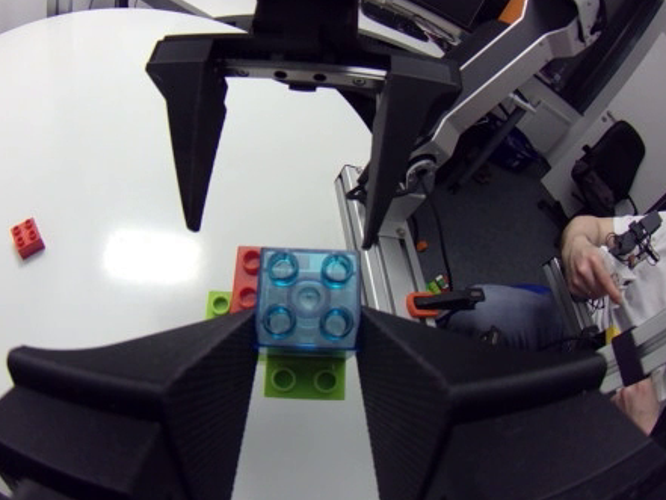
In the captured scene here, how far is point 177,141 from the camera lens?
0.429 feet

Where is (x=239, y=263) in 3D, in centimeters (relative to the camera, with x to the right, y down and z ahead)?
(-3.9, 0.6, 14.0)

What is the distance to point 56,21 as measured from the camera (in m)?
0.45

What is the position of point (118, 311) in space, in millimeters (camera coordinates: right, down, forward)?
(-202, 63, 278)

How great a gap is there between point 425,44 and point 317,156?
3.683 ft

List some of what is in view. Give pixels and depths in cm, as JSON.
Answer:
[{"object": "blue brick", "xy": [307, 298], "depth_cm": 9.9}]

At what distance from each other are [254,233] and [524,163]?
2.83m

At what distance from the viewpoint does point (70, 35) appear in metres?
0.45

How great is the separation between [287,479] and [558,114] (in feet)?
11.67

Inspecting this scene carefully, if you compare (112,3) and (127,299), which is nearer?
(127,299)

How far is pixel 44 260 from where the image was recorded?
261 millimetres

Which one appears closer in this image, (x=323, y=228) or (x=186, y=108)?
(x=186, y=108)

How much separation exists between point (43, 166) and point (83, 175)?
0.215 feet

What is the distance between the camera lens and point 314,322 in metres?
0.10

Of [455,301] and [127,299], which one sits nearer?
[127,299]

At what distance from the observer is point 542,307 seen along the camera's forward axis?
720 millimetres

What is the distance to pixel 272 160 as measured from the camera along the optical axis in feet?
1.54

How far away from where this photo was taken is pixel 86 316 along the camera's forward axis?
0.26 meters
